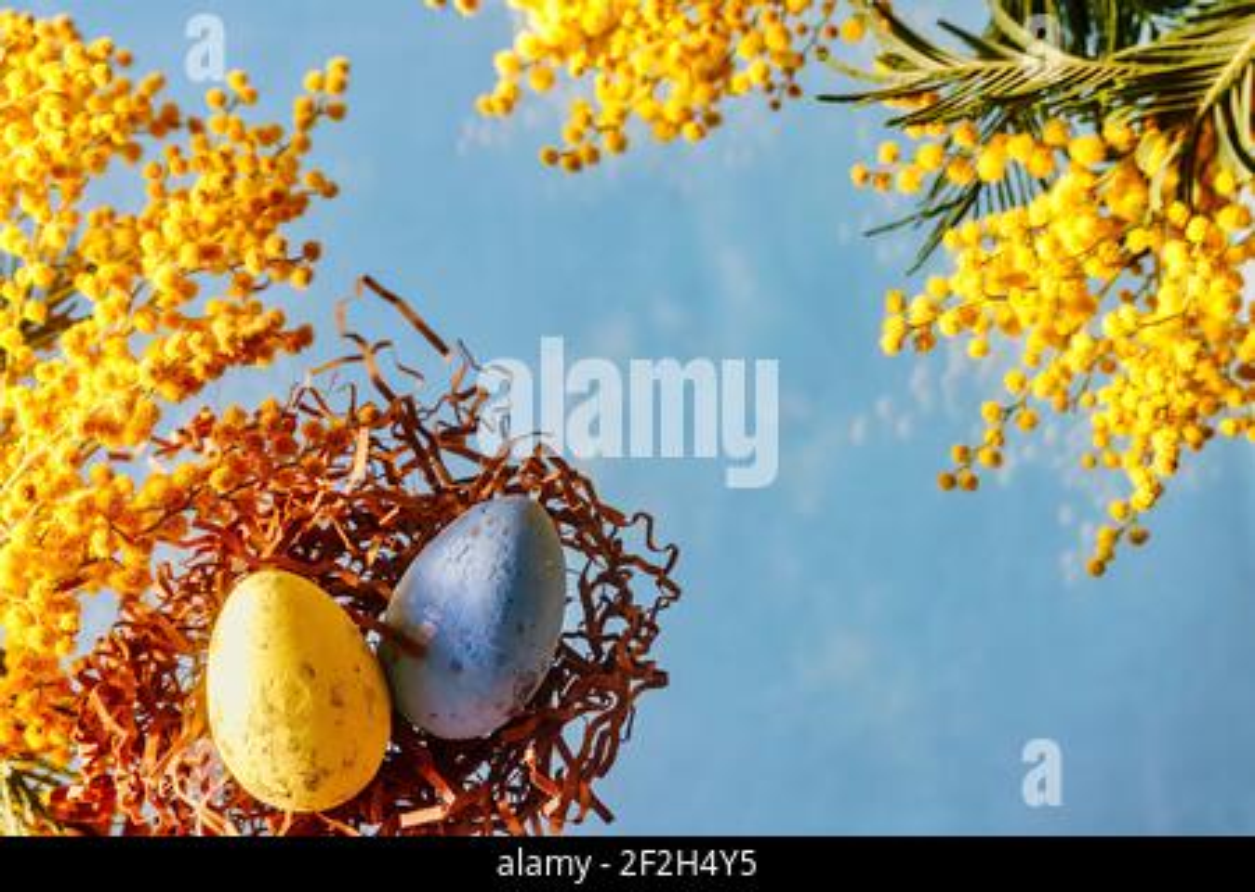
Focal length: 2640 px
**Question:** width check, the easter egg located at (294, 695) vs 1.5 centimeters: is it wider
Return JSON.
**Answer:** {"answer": true}

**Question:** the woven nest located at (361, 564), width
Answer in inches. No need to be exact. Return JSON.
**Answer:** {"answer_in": 4}

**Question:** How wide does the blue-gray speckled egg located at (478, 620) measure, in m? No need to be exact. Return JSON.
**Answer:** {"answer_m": 0.03}

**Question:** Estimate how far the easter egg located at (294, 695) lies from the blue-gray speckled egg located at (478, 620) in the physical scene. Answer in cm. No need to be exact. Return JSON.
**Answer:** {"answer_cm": 4}

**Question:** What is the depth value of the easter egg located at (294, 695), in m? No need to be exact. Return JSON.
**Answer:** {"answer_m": 0.45}

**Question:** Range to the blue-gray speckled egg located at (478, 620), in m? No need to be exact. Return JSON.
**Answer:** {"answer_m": 0.47}

